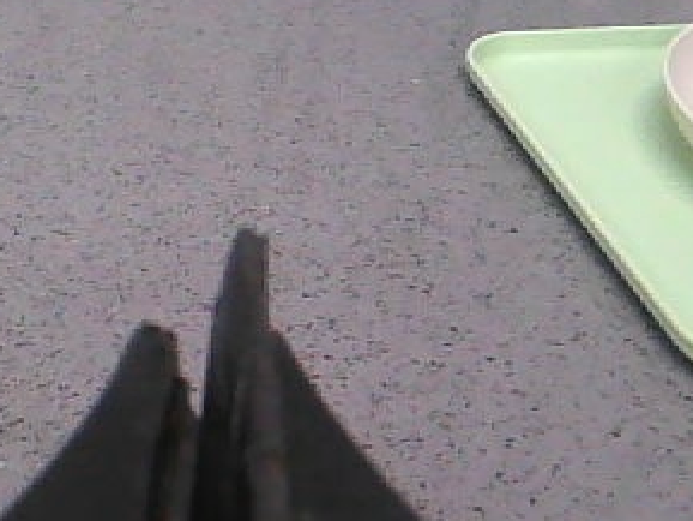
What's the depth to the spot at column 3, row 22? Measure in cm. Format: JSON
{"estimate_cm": 60.7}
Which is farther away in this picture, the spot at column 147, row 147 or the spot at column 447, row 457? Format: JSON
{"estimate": "spot at column 147, row 147"}
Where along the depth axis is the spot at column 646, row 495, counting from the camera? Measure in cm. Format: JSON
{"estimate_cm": 37.0}
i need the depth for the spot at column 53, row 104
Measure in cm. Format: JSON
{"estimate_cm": 53.7}
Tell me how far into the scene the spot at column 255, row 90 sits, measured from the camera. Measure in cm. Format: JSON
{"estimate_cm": 56.7}
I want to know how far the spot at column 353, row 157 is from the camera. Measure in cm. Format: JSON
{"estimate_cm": 52.0}
